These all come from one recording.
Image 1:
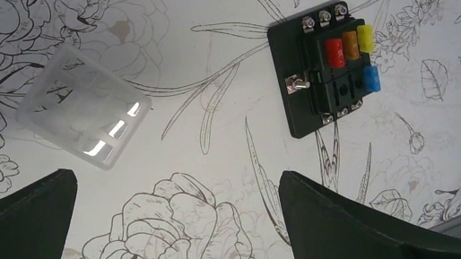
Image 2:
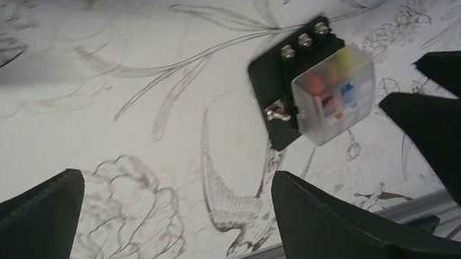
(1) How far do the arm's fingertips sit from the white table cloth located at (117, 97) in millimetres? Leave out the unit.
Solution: 74
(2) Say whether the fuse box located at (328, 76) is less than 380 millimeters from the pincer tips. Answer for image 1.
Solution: yep
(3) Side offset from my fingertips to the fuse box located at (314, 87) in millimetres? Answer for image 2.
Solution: right: 95
